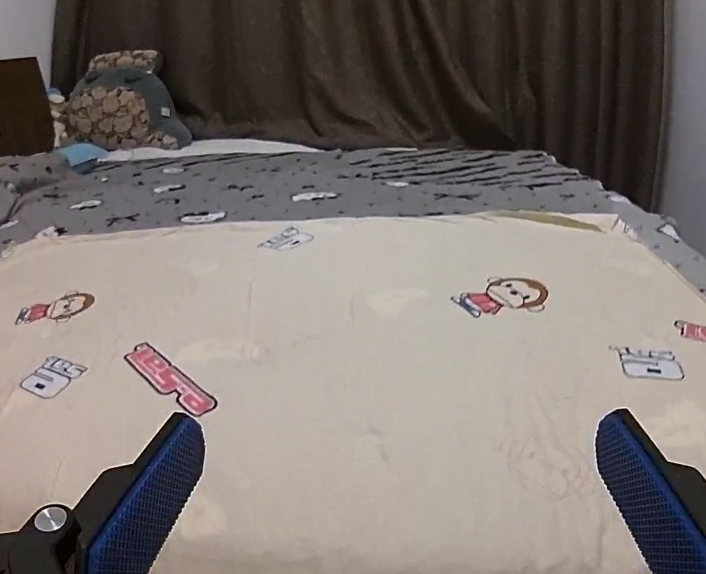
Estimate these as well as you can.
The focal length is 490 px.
Question: Range to the surface at (443,132)?
Answer: 1.71 m

Question: Which is farther out, the surface at (8,55) or the surface at (65,437)?
Answer: the surface at (8,55)

Question: Determine the additional camera distance of the surface at (487,78) over the surface at (91,347).
Answer: 1.16 m

